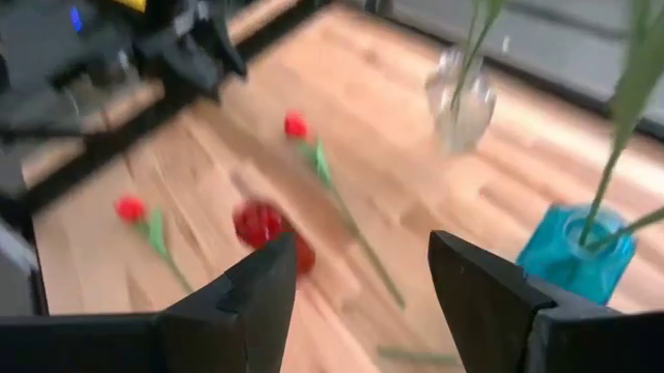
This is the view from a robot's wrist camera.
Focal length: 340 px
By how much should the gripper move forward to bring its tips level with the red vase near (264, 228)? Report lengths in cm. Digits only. 19.7
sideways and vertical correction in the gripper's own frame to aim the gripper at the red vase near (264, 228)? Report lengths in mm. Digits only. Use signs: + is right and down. [-83, 97]
